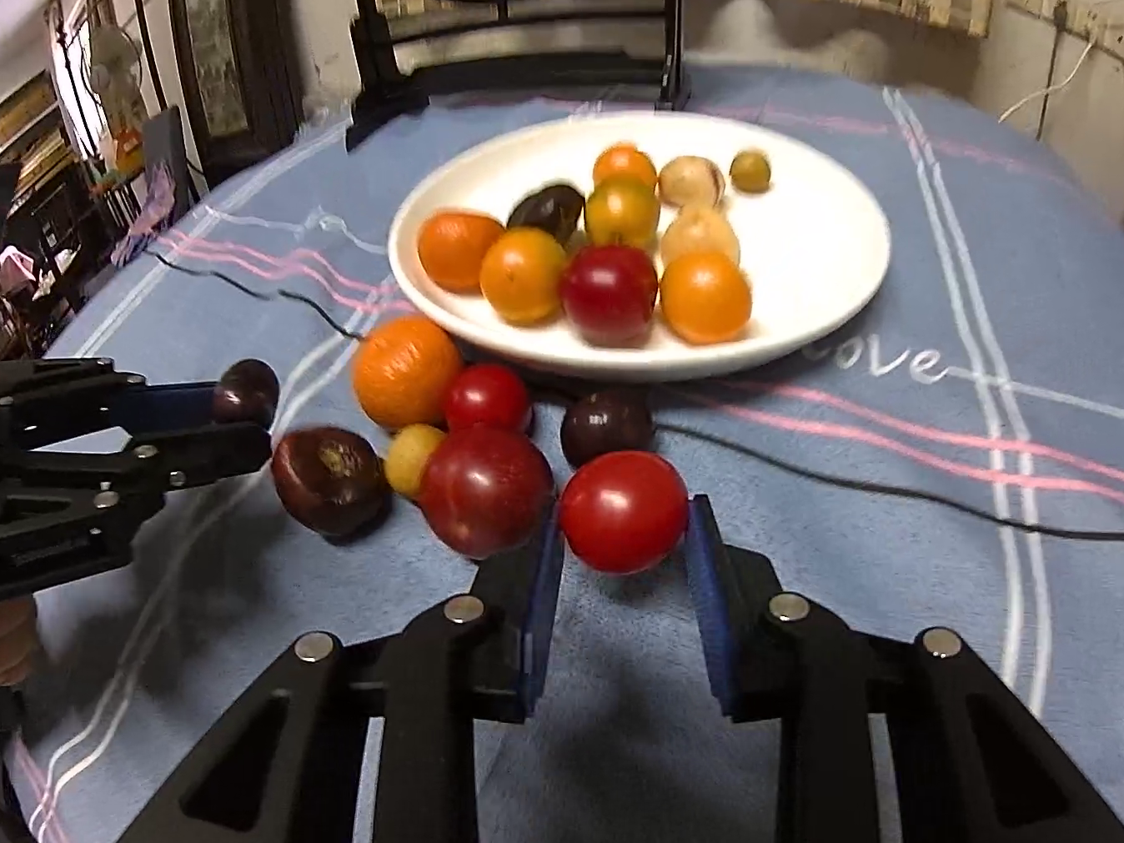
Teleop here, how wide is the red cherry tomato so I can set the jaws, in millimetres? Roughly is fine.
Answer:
29
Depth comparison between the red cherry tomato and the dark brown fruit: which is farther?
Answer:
dark brown fruit
